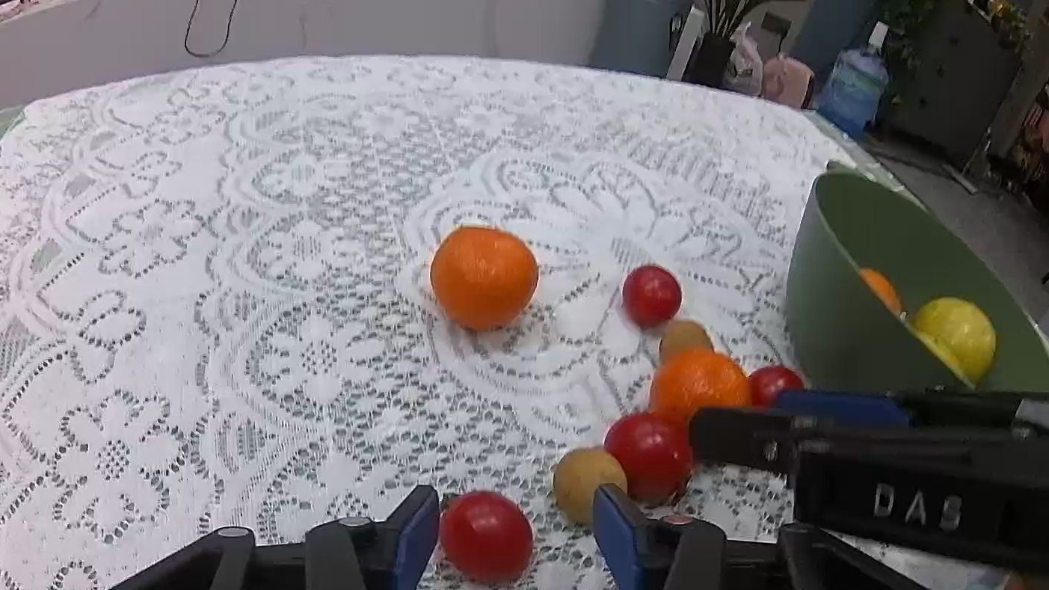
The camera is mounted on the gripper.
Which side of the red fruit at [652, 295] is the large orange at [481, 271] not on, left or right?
Right.
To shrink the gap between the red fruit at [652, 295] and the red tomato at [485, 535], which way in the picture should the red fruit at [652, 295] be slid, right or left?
Left.
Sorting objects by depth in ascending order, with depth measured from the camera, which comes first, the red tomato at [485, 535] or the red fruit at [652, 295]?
The red tomato.
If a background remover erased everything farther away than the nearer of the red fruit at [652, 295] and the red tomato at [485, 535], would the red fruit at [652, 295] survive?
No.
